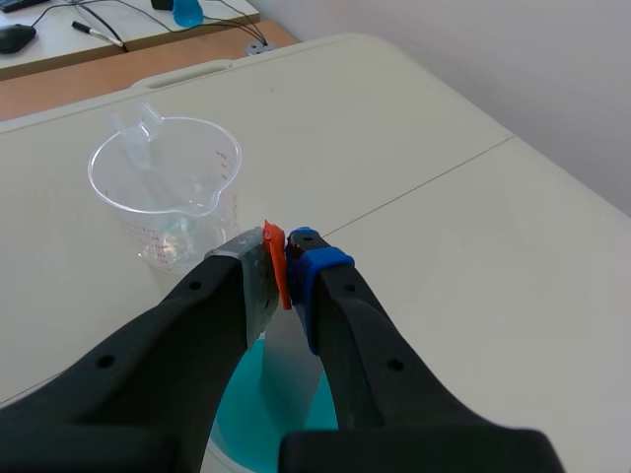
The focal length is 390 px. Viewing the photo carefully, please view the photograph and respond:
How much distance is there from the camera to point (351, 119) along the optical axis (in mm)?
433

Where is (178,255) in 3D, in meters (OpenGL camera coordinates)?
(-0.101, -0.015, -0.273)

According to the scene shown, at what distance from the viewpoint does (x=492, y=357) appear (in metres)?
0.287

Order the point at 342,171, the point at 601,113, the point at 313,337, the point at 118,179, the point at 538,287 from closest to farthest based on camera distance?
the point at 313,337 < the point at 118,179 < the point at 538,287 < the point at 342,171 < the point at 601,113

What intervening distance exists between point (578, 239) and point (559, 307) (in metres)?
0.085

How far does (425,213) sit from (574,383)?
7.01 inches

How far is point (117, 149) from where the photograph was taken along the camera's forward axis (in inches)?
10.38

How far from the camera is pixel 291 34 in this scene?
93.0 centimetres

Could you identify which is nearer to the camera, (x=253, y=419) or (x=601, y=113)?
(x=253, y=419)

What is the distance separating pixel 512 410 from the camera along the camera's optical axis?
0.266 metres

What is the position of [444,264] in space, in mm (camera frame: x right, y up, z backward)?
(106, -26, -332)

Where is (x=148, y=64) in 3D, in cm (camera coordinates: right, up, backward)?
(-36.4, 35.7, -80.5)

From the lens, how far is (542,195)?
392 mm

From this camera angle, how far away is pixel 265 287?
4.73 inches

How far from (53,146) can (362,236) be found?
0.303 metres

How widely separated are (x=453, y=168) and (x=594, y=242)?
15.0cm

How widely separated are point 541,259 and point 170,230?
1.024ft

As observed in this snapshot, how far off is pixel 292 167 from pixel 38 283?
0.756 feet

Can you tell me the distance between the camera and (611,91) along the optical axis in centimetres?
46.0

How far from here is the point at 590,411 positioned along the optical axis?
0.889ft

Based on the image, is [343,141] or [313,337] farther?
[343,141]

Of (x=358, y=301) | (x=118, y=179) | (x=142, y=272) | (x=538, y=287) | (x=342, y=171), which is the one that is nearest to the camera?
(x=358, y=301)

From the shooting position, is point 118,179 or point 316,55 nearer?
point 118,179
